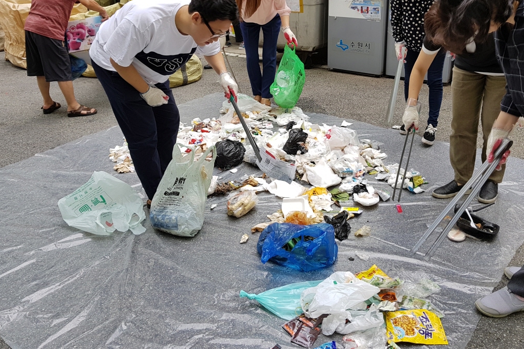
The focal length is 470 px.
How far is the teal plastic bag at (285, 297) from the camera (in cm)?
224.6
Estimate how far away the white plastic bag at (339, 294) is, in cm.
214.8
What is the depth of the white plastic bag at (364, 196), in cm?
318.9
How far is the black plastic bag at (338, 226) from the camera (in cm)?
285.9
